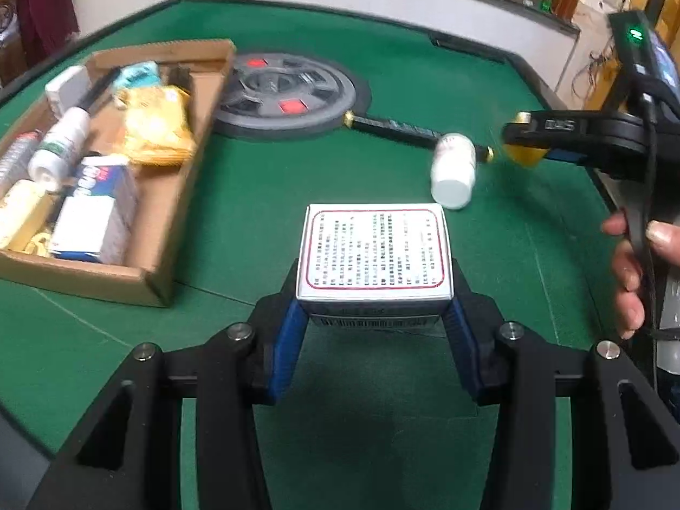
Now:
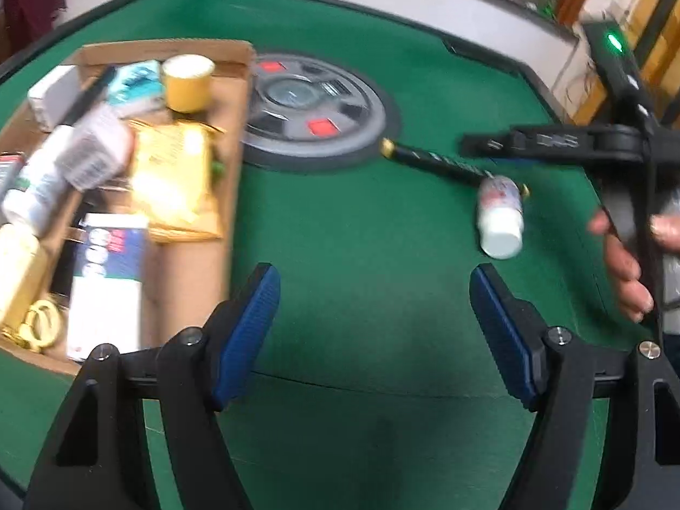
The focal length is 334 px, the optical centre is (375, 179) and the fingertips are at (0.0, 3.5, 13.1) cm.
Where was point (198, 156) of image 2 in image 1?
[176, 102]
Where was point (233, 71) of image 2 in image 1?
[218, 67]
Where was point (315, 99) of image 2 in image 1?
[291, 86]
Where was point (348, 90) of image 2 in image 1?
[323, 78]
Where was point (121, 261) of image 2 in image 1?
[103, 185]
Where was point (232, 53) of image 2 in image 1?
[217, 51]
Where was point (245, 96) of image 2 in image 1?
[224, 84]
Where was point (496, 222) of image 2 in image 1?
[443, 171]
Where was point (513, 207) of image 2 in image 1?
[464, 159]
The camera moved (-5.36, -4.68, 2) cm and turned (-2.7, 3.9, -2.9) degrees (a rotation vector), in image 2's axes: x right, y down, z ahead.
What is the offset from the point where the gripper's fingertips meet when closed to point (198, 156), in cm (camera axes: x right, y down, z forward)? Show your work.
Same point in image 1: (176, 102)
Lens distortion: too large to triangulate
Depth by eye ≈ 17.7 cm
Right of the camera ≈ -10.5 cm
Down from the camera ≈ -1.3 cm
From the fingertips = (right, down, depth) - fingertips = (-10.5, -1.3, 17.7) - (0.0, 3.5, 13.1) = (-10.5, -4.8, 4.6) cm
Would the fingertips close on that exact spot? no
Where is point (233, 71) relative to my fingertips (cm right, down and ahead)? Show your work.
Same point in image 1: (218, 67)
Lens distortion: too large to triangulate
Depth by eye ≈ 30.5 cm
Right of the camera ≈ -14.4 cm
Down from the camera ≈ -10.9 cm
From the fingertips = (right, down, depth) - fingertips = (-14.4, -10.9, 30.5) - (0.0, 3.5, 13.1) = (-14.4, -14.4, 17.4) cm
Would the fingertips close on that exact spot? no
